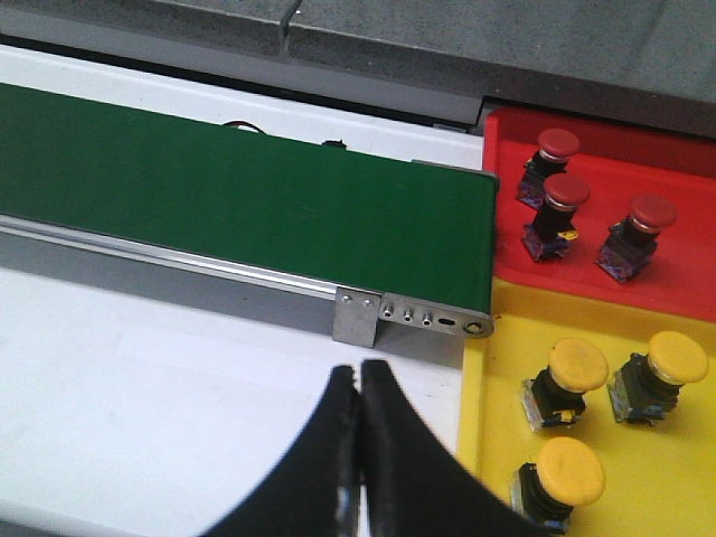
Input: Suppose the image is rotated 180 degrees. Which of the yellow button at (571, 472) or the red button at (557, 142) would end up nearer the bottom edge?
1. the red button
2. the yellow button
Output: 1.
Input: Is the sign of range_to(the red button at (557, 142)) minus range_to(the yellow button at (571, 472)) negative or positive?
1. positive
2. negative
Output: 1.
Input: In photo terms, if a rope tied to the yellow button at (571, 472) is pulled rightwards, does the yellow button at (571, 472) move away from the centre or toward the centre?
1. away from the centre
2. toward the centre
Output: 1.
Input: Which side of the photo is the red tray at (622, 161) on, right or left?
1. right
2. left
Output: 1.
